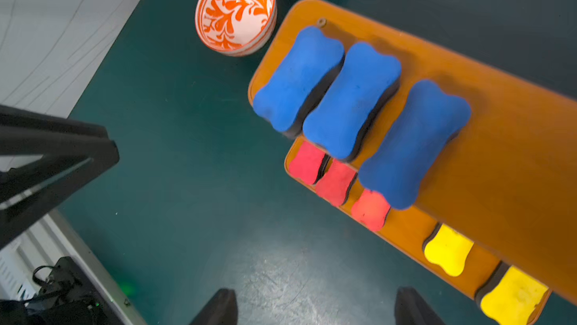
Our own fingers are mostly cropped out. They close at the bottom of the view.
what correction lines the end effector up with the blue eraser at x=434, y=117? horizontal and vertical 6.8 centimetres to the right and 3.8 centimetres up, roughly.
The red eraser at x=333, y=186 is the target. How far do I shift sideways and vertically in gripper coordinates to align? The alignment correction needed for the red eraser at x=333, y=186 in gripper coordinates is 2.5 centimetres to the right and 7.3 centimetres down.
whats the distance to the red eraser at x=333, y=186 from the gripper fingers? Distance is 20.6 centimetres.
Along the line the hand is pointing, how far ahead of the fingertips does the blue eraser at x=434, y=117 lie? Looks like 8.5 centimetres.
